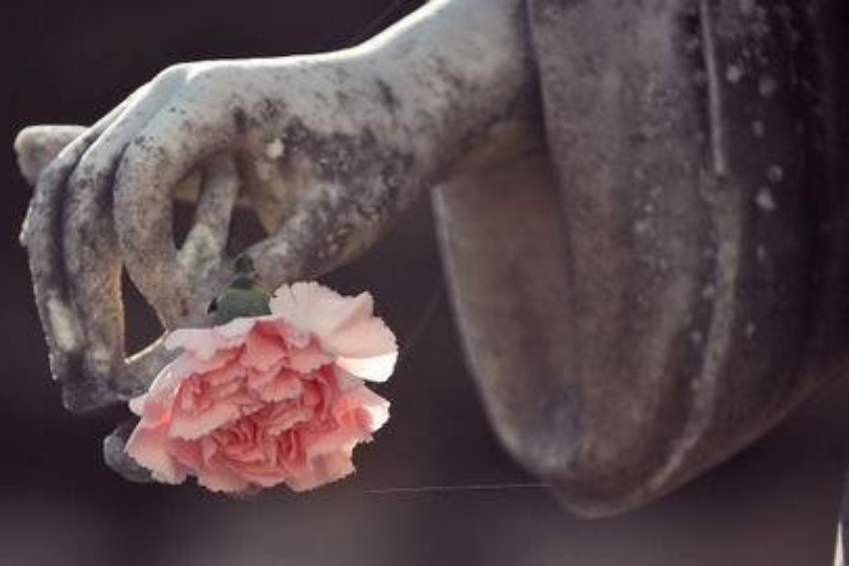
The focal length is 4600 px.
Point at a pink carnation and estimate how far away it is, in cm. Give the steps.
Position in the image: (269, 395)
Endpoints: (131, 455), (393, 338)
Apparent span = sqrt((393 - 131)^2 + (455 - 338)^2) = 287 px
Actual span ≈ 6.5 cm
Depth = focal length * actual span / apparent span = 4600 * 6.5 / 287 = 104.2 cm
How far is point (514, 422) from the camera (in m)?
1.25
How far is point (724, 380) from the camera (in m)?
1.18
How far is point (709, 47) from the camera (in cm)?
117.5
